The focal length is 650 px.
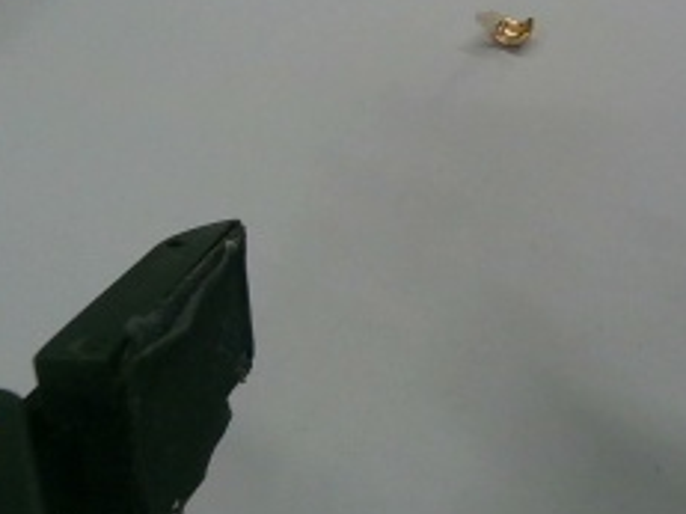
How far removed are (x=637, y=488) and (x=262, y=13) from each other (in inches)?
7.09

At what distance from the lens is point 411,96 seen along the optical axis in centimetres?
18.5

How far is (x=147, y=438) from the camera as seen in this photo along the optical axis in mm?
71

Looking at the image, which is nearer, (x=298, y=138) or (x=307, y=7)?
(x=298, y=138)

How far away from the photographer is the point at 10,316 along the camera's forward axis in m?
0.173

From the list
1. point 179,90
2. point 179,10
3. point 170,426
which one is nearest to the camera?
point 170,426

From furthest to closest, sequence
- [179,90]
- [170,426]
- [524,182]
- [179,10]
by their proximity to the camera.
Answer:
[179,10] > [179,90] > [524,182] > [170,426]

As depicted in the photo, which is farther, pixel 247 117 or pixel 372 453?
pixel 247 117

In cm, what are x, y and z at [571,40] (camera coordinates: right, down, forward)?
(6.9, -6.6, 18.4)

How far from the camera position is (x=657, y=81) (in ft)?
0.556

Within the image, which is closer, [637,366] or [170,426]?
[170,426]

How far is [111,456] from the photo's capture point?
0.229 feet

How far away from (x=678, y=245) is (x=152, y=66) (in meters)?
0.166

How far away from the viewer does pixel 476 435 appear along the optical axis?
5.26 inches

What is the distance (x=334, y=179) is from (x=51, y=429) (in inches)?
4.50

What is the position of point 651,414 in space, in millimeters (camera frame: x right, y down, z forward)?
(64, 33, 127)

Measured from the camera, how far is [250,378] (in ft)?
0.496

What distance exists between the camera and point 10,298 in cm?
17.6

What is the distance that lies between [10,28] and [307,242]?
147 mm

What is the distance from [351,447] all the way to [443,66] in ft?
0.369

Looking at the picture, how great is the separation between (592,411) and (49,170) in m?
0.160

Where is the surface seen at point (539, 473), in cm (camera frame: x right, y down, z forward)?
(3.9, 4.3, 12.7)

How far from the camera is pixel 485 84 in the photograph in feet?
0.596
